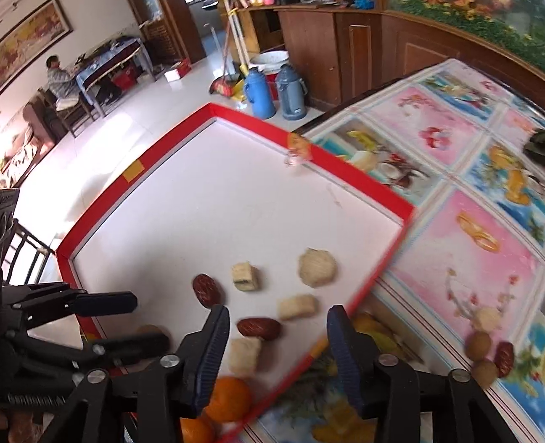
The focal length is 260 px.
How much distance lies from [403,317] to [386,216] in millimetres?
87

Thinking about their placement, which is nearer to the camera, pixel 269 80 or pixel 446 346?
pixel 446 346

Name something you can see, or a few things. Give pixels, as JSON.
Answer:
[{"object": "counter", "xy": [501, 250]}]

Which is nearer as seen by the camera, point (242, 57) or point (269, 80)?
point (269, 80)

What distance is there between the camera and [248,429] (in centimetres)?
13.7

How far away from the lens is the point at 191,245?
0.719 ft

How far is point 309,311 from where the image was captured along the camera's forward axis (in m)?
0.16

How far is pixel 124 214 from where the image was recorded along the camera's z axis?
0.26 metres

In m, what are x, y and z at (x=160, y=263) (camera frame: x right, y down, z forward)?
(-0.100, 0.036, 0.214)

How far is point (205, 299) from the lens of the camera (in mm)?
176

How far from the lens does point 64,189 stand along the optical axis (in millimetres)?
1944

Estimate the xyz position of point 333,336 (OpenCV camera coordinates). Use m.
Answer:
(0.025, 0.046, 0.095)

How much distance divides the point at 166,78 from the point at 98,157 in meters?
1.51

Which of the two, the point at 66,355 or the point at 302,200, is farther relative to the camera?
the point at 302,200

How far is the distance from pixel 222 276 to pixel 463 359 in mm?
202

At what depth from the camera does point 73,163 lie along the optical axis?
217.7cm

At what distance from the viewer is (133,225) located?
244 millimetres

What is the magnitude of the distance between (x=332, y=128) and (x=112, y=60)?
11.089ft
